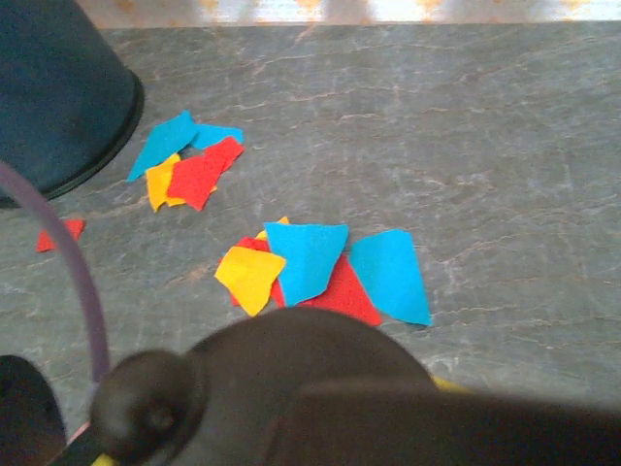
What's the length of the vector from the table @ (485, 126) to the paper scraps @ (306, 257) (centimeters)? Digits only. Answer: 20.4
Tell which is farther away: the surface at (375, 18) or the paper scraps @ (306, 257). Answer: surface at (375, 18)
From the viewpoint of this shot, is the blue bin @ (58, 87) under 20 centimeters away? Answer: No.
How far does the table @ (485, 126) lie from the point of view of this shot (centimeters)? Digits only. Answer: 34.5
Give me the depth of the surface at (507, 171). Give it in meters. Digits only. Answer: 0.318
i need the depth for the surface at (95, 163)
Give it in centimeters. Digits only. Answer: 40.8
